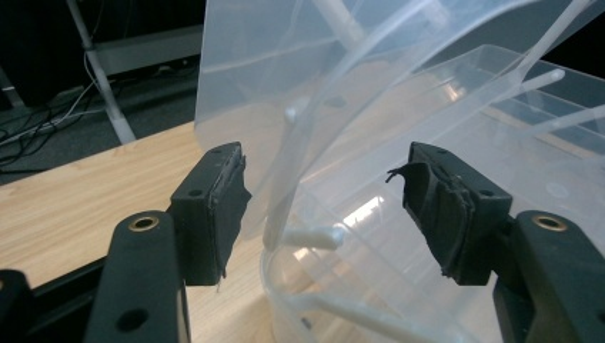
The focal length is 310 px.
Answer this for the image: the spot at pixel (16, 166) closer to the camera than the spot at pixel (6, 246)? Nope.
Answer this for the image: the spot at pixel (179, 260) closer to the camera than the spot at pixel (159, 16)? Yep.
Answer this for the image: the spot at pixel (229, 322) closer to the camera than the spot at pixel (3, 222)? Yep.
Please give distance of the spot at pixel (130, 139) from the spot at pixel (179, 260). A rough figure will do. approx 1.62m
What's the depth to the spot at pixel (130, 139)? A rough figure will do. 1.47m or so.
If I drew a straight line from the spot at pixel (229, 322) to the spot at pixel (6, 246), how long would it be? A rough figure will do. Best guess: 0.25m.
